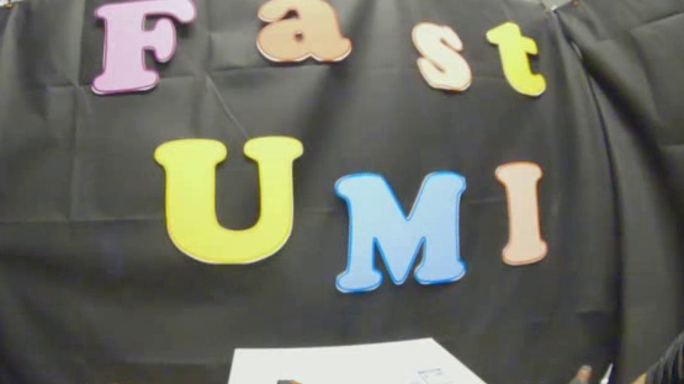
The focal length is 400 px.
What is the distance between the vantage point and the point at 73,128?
0.81 metres

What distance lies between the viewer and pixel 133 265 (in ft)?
2.58

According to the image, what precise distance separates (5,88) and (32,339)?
2.616 ft

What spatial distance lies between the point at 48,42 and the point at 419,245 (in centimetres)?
120.7

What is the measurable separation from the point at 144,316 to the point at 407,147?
0.81 m

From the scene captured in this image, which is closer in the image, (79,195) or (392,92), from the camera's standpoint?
(79,195)

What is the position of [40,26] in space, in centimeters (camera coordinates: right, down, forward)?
(-82.9, -60.6, 82.6)

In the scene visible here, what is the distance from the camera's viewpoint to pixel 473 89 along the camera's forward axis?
1.14 m

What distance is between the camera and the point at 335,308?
35.95 inches

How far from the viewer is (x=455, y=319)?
100.0 centimetres

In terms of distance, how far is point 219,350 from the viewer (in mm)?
814

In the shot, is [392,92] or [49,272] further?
[392,92]

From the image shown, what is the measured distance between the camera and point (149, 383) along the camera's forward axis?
0.75m

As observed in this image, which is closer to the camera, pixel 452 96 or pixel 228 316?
pixel 228 316

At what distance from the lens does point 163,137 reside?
34.18 inches

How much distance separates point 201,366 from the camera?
79.4cm

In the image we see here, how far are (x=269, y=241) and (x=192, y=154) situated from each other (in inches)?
11.66

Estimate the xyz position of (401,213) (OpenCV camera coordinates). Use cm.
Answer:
(15.3, 5.8, 99.7)

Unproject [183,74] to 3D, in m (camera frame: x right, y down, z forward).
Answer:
(-0.386, -0.354, 0.918)

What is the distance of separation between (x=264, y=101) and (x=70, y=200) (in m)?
0.56

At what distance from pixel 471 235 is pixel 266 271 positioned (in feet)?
1.85
